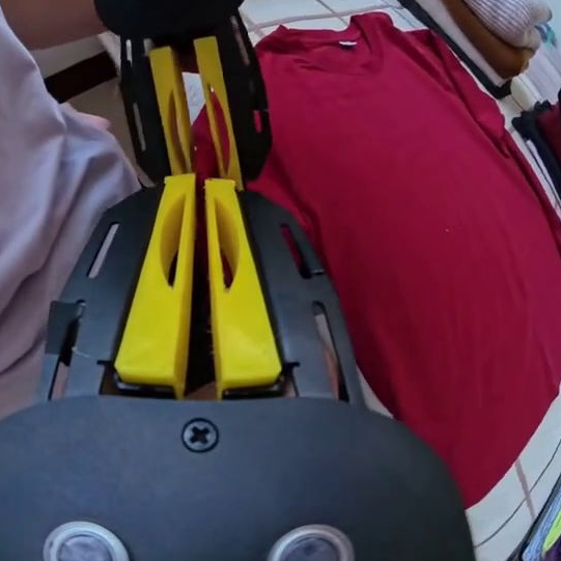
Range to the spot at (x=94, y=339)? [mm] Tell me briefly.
Looking through the camera, the spot at (x=94, y=339) is about 62 millimeters away.
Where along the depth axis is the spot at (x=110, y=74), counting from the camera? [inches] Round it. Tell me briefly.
The z-distance from the camera to the spot at (x=110, y=74) is 34 inches.
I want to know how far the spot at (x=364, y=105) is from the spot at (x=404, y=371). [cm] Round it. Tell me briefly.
Measured in 3D, the distance from the spot at (x=364, y=105) to the spot at (x=404, y=371) is 35 centimeters.
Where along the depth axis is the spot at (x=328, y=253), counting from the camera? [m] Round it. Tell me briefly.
The z-distance from the camera to the spot at (x=328, y=253) is 0.32 meters.
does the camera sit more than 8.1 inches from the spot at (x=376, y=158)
yep
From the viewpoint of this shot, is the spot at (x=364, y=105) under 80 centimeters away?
yep
